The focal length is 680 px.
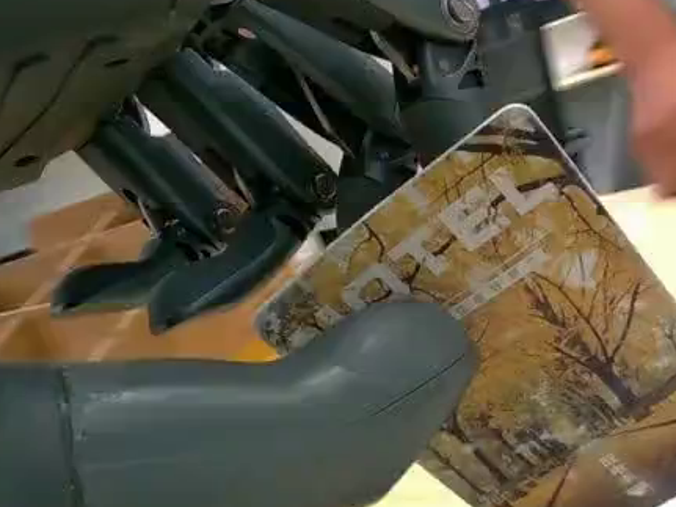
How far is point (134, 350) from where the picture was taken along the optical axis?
300 millimetres

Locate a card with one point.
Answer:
(541, 349)

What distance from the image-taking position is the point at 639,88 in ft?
1.54

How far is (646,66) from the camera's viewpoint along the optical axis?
465 millimetres

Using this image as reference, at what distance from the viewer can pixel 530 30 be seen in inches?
57.36
